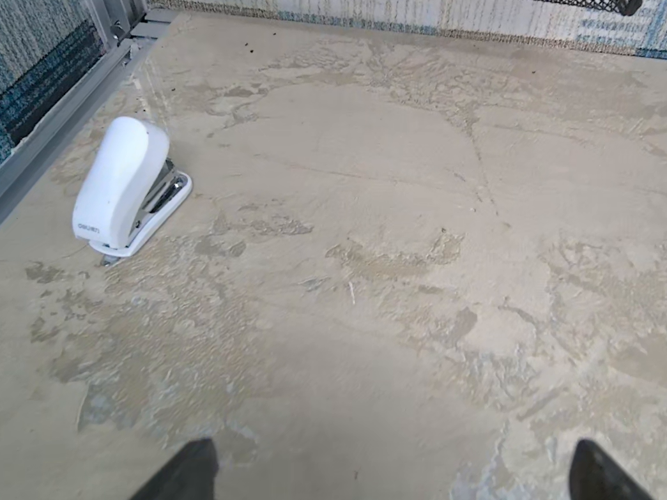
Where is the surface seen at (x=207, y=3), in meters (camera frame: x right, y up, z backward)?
(-0.120, 0.226, -0.424)

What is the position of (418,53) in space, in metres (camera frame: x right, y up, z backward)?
(0.073, 0.158, -0.352)

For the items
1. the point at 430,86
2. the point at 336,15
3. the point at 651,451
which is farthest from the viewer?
the point at 336,15

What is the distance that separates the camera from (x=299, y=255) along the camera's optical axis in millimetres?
229

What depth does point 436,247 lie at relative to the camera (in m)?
0.228

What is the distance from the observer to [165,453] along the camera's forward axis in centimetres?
17.6

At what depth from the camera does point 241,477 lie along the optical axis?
0.169 metres

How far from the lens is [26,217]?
0.249m

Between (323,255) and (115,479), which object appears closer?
(115,479)

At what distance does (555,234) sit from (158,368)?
209mm

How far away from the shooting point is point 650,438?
167mm

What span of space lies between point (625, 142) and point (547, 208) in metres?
0.100

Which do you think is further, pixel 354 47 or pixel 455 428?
pixel 354 47

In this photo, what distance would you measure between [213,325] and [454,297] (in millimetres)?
114

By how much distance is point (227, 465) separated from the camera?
0.173 m

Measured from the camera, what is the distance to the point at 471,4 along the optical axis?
0.383m

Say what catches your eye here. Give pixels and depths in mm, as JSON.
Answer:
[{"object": "worktop", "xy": [463, 246], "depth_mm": 228}]

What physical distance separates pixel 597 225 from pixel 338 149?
165 mm
